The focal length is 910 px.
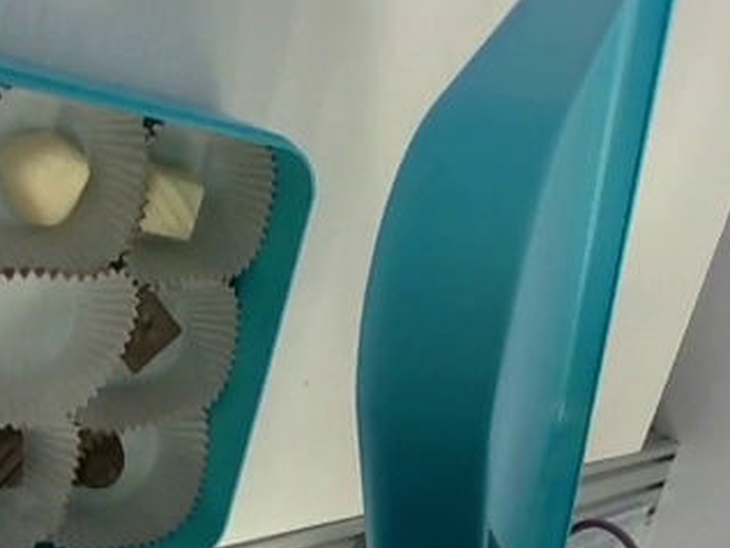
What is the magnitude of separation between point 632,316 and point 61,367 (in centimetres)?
47.5

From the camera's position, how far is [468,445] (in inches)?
2.89

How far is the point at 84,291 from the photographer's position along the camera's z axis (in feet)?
1.115

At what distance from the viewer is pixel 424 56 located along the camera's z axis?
1.480 ft

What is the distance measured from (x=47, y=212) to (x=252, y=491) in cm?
20.3

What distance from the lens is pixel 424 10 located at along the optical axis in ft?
1.448

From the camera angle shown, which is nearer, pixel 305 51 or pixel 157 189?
pixel 157 189

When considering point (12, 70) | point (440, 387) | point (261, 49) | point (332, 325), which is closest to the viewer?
point (440, 387)

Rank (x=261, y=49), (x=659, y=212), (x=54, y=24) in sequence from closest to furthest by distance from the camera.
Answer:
(x=54, y=24) < (x=261, y=49) < (x=659, y=212)

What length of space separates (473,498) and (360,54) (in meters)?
0.369

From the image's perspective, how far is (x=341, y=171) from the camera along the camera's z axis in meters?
0.440

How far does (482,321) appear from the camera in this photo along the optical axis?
0.239ft

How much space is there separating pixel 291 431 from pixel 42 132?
8.37 inches

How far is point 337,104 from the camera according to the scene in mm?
424

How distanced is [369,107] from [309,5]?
5.9cm

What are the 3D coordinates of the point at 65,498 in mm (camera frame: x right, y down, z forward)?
(-118, 89, 355)

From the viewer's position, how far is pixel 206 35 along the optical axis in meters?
0.369

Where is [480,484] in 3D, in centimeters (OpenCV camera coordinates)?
(1.0, 1.8, 7.4)

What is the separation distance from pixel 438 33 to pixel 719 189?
36.4cm

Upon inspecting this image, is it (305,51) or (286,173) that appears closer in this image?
(286,173)

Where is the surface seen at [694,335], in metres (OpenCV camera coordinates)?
(0.308, 0.057, 0.821)

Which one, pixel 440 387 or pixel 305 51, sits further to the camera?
pixel 305 51

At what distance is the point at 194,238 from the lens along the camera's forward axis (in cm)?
38.2
